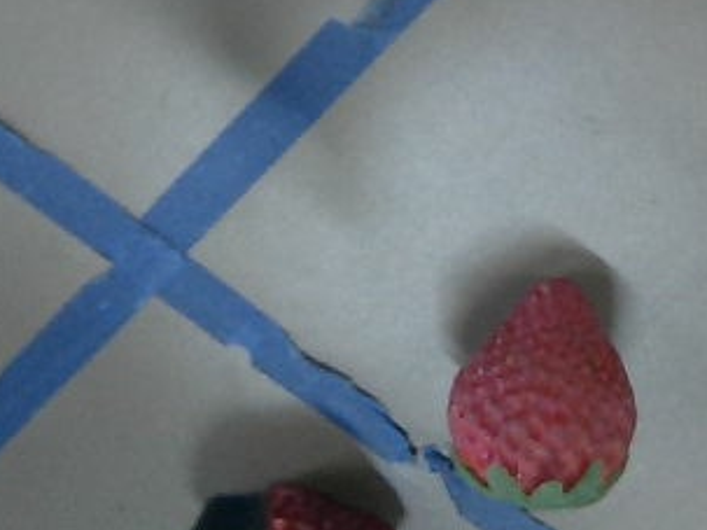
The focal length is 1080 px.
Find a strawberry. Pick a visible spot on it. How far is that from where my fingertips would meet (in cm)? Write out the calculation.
Where the fingertips would meet: at (592, 513), depth ≈ 16.0 cm
Strawberry: at (540, 405), depth ≈ 17.1 cm
Ahead = object depth − fingertip depth = 17.1 − 16.0 = 1.1 cm
Right of the fingertips ≈ -0.7 cm
Down from the fingertips ≈ -1.3 cm
Total distance = √(ahead² + right² + down²) = √(1.1² + (-0.7)² + (-1.3)²) = 1.8 cm
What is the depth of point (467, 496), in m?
0.21
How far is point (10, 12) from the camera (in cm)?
16.6
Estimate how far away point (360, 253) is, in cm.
18.6
